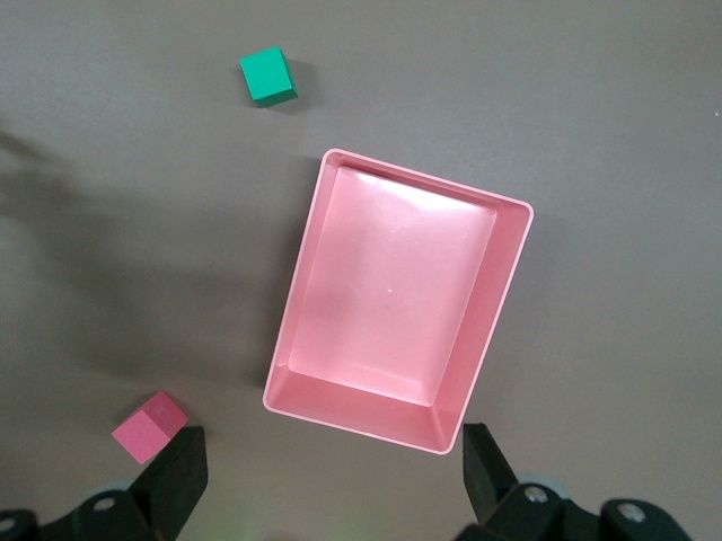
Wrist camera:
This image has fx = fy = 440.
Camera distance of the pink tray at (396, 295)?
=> The pink tray at (396, 295) sits 23.6 inches from the camera.
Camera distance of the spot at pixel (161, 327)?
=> The spot at pixel (161, 327) sits 24.3 inches from the camera.
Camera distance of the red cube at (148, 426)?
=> The red cube at (148, 426) sits 23.0 inches from the camera.
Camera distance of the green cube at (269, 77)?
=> The green cube at (269, 77) sits 19.7 inches from the camera.
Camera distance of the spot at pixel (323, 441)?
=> The spot at pixel (323, 441) sits 25.5 inches from the camera.
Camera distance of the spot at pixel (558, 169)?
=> The spot at pixel (558, 169) sits 22.2 inches from the camera.
